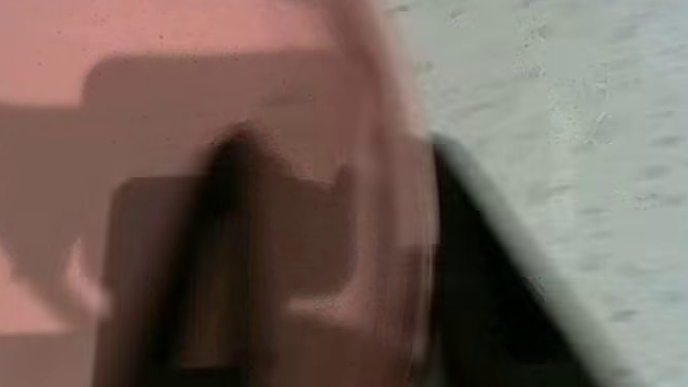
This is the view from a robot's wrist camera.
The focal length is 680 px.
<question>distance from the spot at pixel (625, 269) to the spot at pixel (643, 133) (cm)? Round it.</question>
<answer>3 cm</answer>
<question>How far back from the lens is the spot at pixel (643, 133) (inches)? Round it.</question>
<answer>5 in</answer>
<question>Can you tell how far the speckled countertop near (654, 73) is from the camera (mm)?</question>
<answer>137 mm</answer>
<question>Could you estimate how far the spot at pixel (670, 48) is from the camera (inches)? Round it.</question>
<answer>5 in</answer>
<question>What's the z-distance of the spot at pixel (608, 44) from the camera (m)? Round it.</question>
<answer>0.14 m</answer>
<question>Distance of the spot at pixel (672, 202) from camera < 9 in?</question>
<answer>yep</answer>
